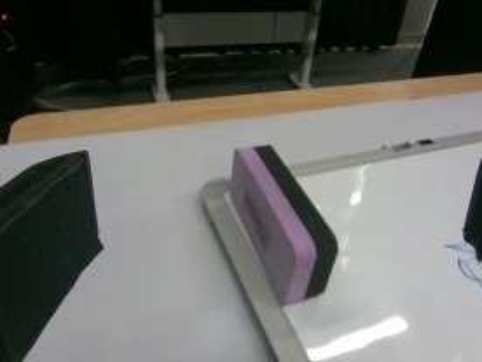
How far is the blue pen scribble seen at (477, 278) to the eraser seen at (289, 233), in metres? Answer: 0.151 m
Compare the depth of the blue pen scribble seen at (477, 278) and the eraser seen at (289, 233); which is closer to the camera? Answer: The eraser
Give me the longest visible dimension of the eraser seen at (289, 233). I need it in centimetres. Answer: 10.9 cm
